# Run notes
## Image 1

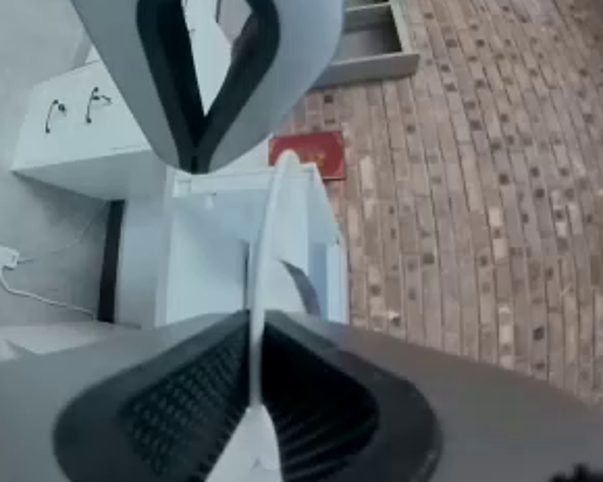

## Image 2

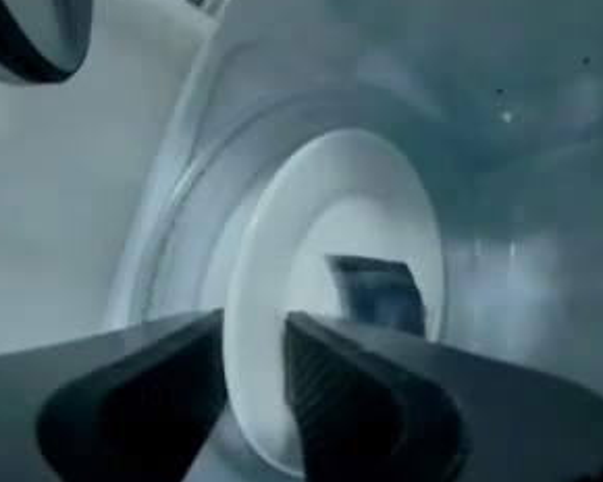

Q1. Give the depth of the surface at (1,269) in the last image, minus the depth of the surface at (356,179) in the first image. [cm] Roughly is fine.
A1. -94 cm

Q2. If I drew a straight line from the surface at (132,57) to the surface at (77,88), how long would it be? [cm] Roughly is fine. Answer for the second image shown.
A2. 3 cm

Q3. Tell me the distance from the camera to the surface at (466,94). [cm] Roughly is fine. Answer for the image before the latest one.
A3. 97 cm

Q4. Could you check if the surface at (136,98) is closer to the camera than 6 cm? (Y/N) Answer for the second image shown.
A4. N

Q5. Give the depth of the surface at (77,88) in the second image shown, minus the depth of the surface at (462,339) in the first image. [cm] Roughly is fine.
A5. -83 cm

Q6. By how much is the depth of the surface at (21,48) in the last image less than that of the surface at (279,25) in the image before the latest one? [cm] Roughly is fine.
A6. 3 cm

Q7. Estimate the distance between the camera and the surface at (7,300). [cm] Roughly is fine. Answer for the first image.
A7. 75 cm

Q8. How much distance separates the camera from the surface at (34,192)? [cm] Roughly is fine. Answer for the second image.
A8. 10 cm

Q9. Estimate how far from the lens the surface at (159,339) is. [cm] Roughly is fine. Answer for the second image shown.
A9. 8 cm

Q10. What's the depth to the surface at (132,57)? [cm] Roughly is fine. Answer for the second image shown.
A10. 12 cm

